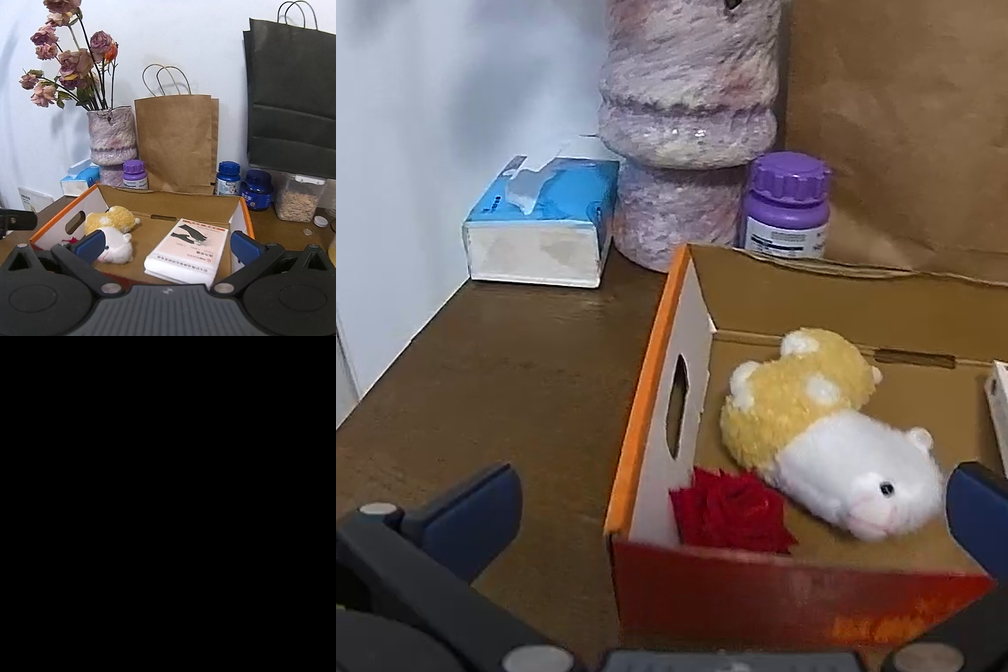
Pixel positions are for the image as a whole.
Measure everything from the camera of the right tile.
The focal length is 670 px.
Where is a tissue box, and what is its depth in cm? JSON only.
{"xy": [545, 232], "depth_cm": 46.0}
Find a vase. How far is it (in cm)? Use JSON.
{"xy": [688, 102], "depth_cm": 42.2}
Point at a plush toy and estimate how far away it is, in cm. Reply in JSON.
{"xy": [831, 433], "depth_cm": 30.7}
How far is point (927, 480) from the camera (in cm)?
29.6
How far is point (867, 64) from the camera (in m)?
0.45
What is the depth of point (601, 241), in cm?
47.9
